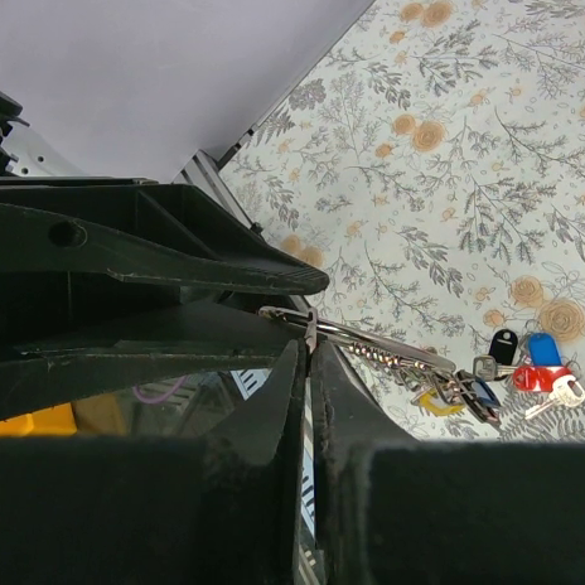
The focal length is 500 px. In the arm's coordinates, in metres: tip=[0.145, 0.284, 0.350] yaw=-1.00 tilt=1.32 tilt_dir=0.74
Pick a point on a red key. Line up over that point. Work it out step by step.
Red key: pixel (528, 377)
Where the gripper would land: (535, 442)
Offset right in the image ≈ 0.004 m
Offset up in the image ≈ 0.054 m
Image right, in the arm's axes = (cos(yaw), sin(yaw)) = (cos(-1.00), sin(-1.00)) = (0.540, -0.841)
Image up, in the arm's axes = (-sin(yaw), cos(yaw)) = (0.841, 0.540)
Move = offset right · image right + offset up · image up = 0.004 · (0.540, -0.841) + 0.054 · (0.841, 0.540) = (0.048, 0.026) m
Target = tip + move = (0.145, 0.284) + (0.048, 0.026) = (0.193, 0.310) m
Distance to move = √(0.048² + 0.026²) = 0.055 m
Already lined up (within 0.02 m)? 0.055 ≥ 0.02, so no
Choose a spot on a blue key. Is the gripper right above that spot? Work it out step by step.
Blue key: pixel (542, 348)
Where the gripper would land: (535, 442)
Offset right in the image ≈ 0.019 m
Offset up in the image ≈ 0.077 m
Image right, in the arm's axes = (cos(yaw), sin(yaw)) = (cos(-1.00), sin(-1.00)) = (0.540, -0.841)
Image up, in the arm's axes = (-sin(yaw), cos(yaw)) = (0.841, 0.540)
Move = offset right · image right + offset up · image up = 0.019 · (0.540, -0.841) + 0.077 · (0.841, 0.540) = (0.075, 0.026) m
Target = tip + move = (0.145, 0.284) + (0.075, 0.026) = (0.220, 0.310) m
Distance to move = √(0.075² + 0.026²) = 0.079 m
Lined up (within 0.02 m)? 0.079 ≥ 0.02, so no
